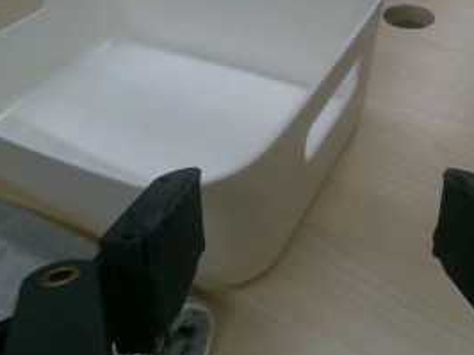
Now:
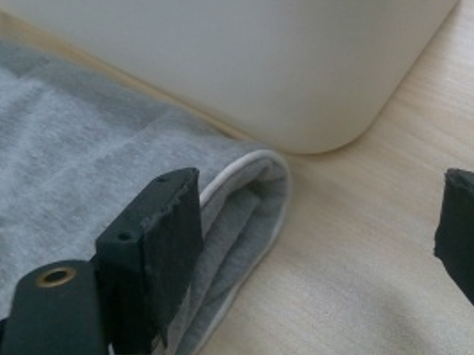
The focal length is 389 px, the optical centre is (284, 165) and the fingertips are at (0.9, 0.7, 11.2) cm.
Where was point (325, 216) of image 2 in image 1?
[246, 338]
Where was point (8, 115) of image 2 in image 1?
out of view
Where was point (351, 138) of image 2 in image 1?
[265, 268]
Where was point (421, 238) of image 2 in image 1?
[323, 350]
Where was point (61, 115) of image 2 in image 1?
[21, 273]
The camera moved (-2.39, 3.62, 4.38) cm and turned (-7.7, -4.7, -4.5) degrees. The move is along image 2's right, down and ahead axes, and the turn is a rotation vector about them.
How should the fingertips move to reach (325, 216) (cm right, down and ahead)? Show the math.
In image 1: (246, 338)
Lens distortion: small
Without the rotation = (246, 338) rotated by (7.7, 4.7, 4.5) degrees = (268, 276)
Shift in y = 276 - 216 = 60 px
Pixels from centre = 276 - 165 = 111 px
Depth = (focal length · move down - pixels from centre · move ahead) / shift = (389 · 3.62 - 111 · 4.38) / 60 = (1408.18 - 486.18) / 60 = 922 / 60 = 15.4 cm
Right of the camera = (x - centre x) · depth / focal length = (325 - 284) · 15.4 / 389 = 1.6 cm
Down from the camera = (y - centre y) · depth / focal length = (216 - 165) · 15.4 / 389 = 2.0 cm
From the fingertips = (right, down, depth) - fingertips = (1.6, 2.0, 15.4) - (0.9, 0.7, 11.2) = (0.7, 1.3, 4.2) cm
Is that point where the fingertips would close? no
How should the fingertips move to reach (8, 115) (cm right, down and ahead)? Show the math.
In image 1: out of view, so can't triangulate
Depth by eye ≈ 16.4 cm
Right of the camera ≈ -11.8 cm
Down from the camera ≈ -2.2 cm
From the fingertips = (right, down, depth) - fingertips = (-11.8, -2.2, 16.4) - (0.9, 0.7, 11.2) = (-12.7, -2.9, 5.2) cm
Is that point where the fingertips would close? no
